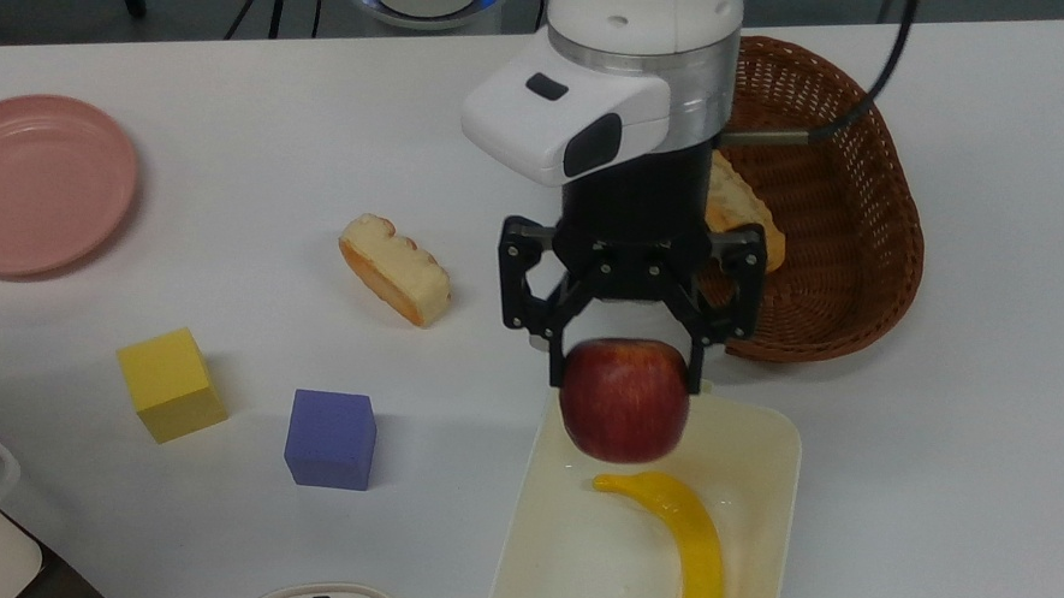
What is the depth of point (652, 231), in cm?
52.2
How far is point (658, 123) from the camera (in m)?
0.472
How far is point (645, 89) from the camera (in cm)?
45.8
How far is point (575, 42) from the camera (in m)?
0.466
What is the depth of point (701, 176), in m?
0.516
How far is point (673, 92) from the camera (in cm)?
46.7
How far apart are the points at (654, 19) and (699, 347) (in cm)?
20.3
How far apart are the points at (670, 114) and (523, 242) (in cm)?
12.1
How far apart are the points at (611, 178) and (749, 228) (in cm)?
9.9
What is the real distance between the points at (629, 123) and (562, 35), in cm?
5.0
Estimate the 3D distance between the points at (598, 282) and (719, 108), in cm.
11.6
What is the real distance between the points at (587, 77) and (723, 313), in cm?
18.2
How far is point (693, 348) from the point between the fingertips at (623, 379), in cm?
4.8
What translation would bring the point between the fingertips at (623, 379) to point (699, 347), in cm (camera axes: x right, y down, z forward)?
3.9, -1.6, -3.6
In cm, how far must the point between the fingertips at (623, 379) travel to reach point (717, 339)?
6.7
